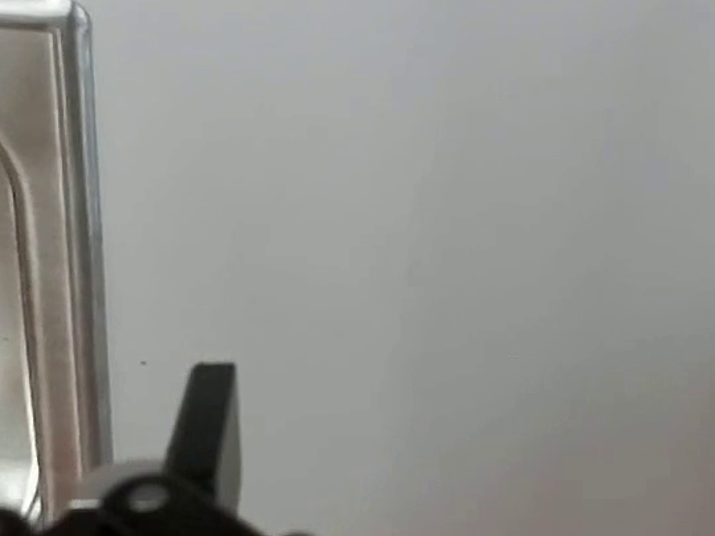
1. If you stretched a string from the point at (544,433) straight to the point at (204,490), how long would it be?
approx. 29.7 centimeters
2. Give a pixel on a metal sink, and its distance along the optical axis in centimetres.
(62,220), 36.6 centimeters
